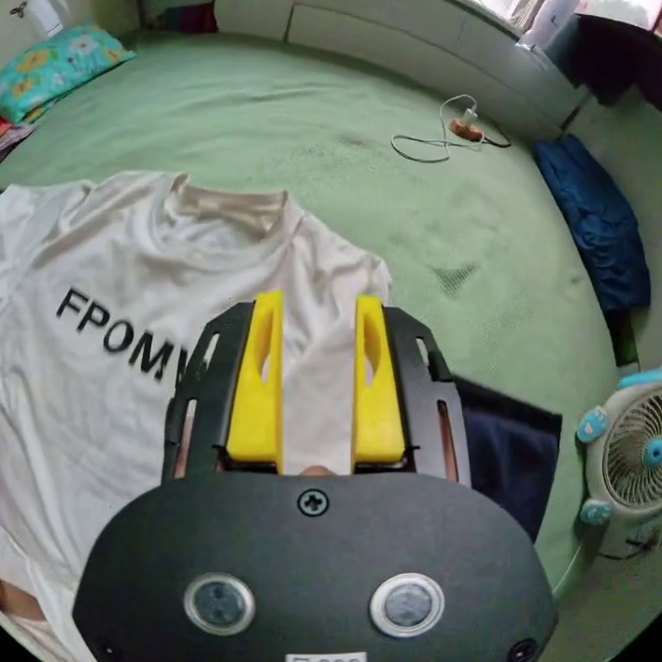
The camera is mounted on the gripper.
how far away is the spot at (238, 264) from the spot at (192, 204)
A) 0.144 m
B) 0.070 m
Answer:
A) 0.144 m
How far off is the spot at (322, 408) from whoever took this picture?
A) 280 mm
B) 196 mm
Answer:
A) 280 mm
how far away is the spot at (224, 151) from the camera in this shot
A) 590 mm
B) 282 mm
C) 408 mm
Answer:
C) 408 mm
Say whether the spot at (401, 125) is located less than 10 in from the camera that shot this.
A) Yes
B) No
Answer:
B) No
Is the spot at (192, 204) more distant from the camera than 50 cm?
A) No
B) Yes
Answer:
A) No
